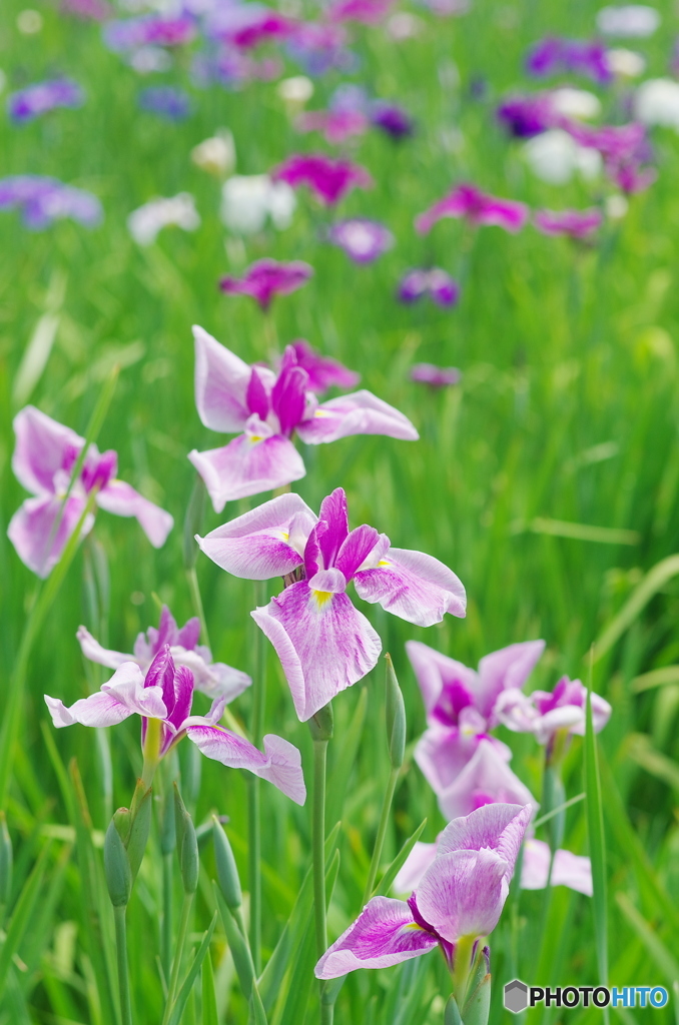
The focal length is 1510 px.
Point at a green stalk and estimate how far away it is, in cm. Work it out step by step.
Location: (381, 834)
Endpoints: (366, 903), (395, 768)
Size in pixels = sqrt((395 - 366)^2 + (903 - 768)^2) = 138 px
Physical size: about 6.8 cm
Depth = focal length * physical size / size in pixels = 1510 * 6.8 / 138 = 74.4 cm
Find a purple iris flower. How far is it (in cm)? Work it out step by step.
Location: (322, 589)
Endpoints: (213, 531), (429, 626)
Size in pixels = sqrt((429 - 213)^2 + (626 - 531)^2) = 236 px
Physical size: about 11.1 cm
Depth = focal length * physical size / size in pixels = 1510 * 11.1 / 236 = 71.0 cm
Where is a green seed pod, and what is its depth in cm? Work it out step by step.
Location: (394, 717)
Endpoints: (390, 655), (398, 768)
Size in pixels = sqrt((398 - 390)^2 + (768 - 655)^2) = 113 px
Physical size: about 5.6 cm
Depth = focal length * physical size / size in pixels = 1510 * 5.6 / 113 = 74.8 cm
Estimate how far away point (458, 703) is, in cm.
95.2
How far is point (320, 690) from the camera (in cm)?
66.7
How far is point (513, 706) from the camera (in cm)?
91.4
